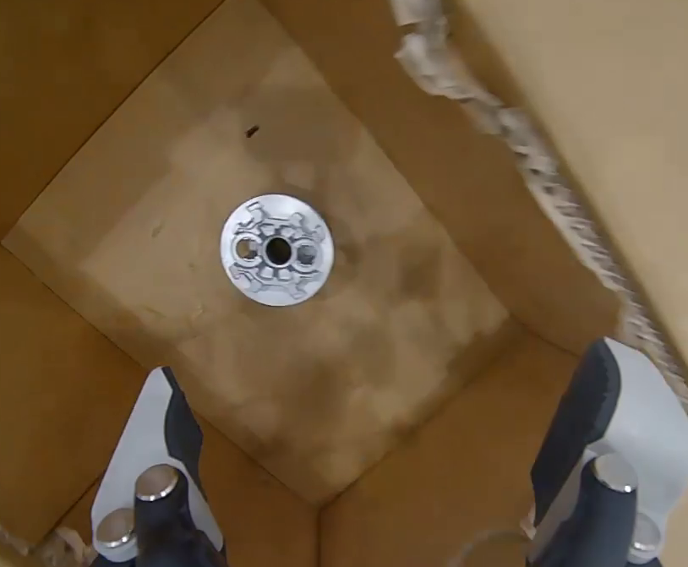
The distance of pixel (x=534, y=348) from the metal disc at pixel (x=275, y=248) is about eighteen centimetres.
The distance between the lens and the metal disc at pixel (x=275, y=248) is twenty-four centimetres.
The camera sees pixel (x=200, y=240) at a depth of twenty-eight centimetres.
The distance of pixel (x=200, y=240) from pixel (x=161, y=538) is about twenty-three centimetres.
The picture puts pixel (x=534, y=348) at a depth of twenty-seven centimetres.
The z-distance from the camera to pixel (x=263, y=108) is twenty-seven centimetres.
